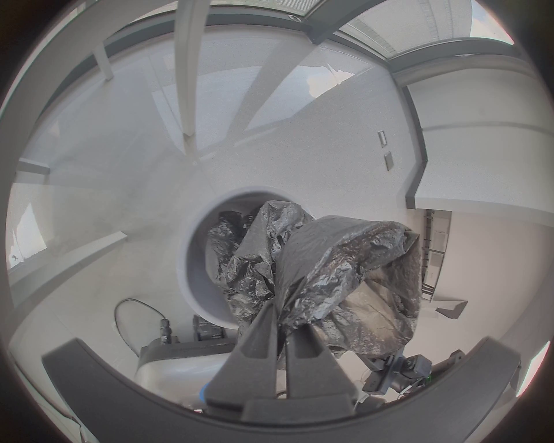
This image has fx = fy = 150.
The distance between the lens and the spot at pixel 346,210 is 667 millimetres.
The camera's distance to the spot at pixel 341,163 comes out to 619 millimetres.
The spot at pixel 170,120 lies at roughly 298 millimetres from the camera.
